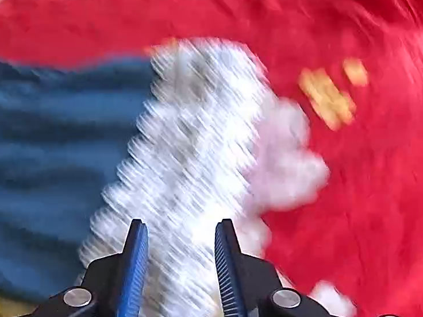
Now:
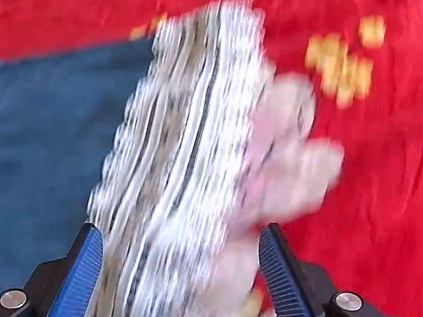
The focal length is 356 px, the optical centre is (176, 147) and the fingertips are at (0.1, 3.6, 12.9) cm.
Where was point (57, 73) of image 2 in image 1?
[75, 80]
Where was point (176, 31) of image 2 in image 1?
[187, 62]
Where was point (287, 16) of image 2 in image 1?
[285, 51]
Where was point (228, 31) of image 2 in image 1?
[233, 70]
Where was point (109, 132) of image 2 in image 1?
[123, 140]
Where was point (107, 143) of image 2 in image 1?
[121, 149]
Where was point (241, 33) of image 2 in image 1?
[244, 74]
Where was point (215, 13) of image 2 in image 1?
[222, 52]
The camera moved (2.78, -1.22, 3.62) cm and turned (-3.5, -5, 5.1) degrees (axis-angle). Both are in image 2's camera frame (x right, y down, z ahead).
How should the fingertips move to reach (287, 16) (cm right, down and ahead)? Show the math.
In image 1: (285, 51)
Lens distortion: too large to triangulate
Estimated depth ≈ 22.5 cm
Right of the camera ≈ 7.6 cm
Down from the camera ≈ -9.1 cm
From the fingertips = (right, down, depth) − fingertips = (7.6, -9.1, 22.5) − (0.1, 3.6, 12.9) = (7.5, -12.7, 9.6) cm
Between the fingers? no
